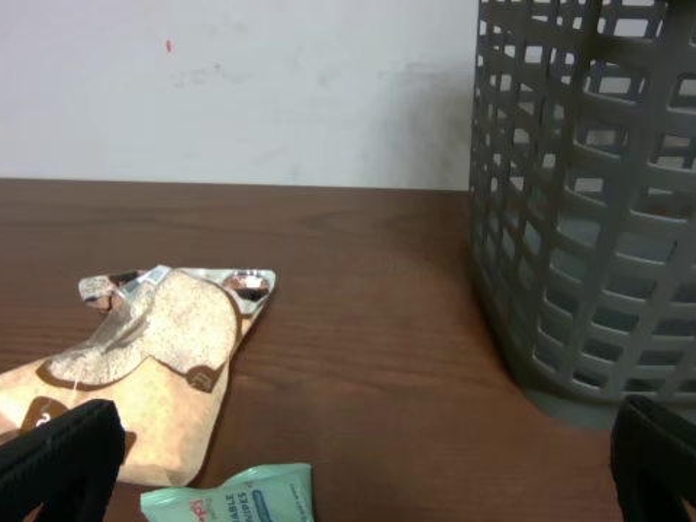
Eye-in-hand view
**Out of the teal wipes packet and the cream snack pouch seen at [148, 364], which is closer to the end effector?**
teal wipes packet

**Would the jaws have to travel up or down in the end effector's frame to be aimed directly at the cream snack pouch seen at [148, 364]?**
down

